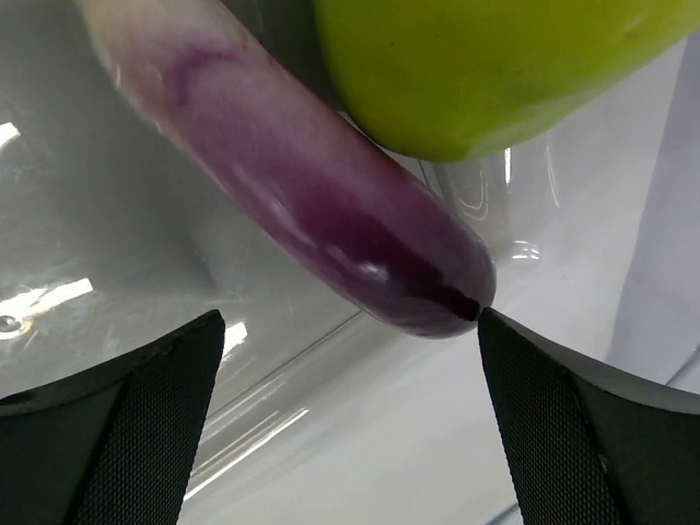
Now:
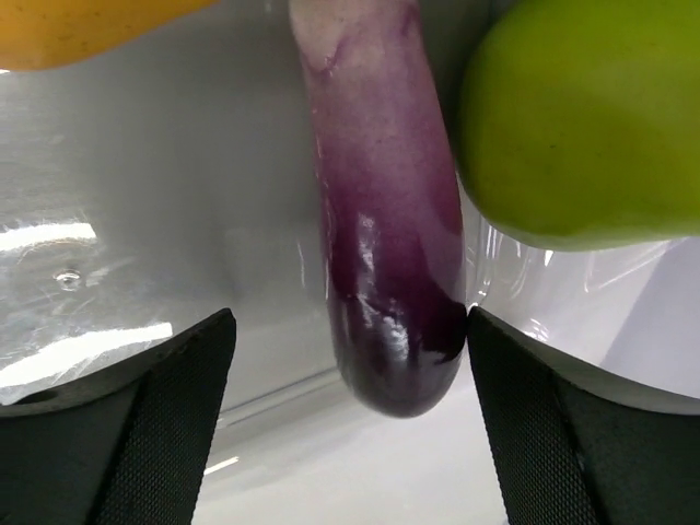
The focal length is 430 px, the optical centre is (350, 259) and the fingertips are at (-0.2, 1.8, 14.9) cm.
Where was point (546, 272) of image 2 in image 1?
[511, 190]
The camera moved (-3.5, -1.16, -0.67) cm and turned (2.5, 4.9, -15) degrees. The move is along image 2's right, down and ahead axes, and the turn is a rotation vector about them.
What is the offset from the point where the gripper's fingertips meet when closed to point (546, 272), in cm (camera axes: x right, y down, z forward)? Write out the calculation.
In image 1: (511, 190)
Lens distortion: small
Without the rotation = (511, 190) rotated by (-2.5, -4.9, 15) degrees = (480, 248)
Disparity in x = 480 - 546 = -66 px
Pixels from centre = 480 - 350 = 130 px
Depth = (focal length * move right - pixels from centre * move ahead) / disparity = (430 * (-3.5) - 130 * (-0.67)) / (-66) = (-1505 - (-87.1)) / (-66) = -1417.9 / (-66) = 21.5 cm
Right of the camera ≈ 9.9 cm
Down from the camera ≈ 0.7 cm
Offset = (right, down, depth) - fingertips = (9.9, 0.7, 21.5) - (-0.2, 1.8, 14.9) = (10.1, -1.1, 6.6) cm
Between the fingers? no
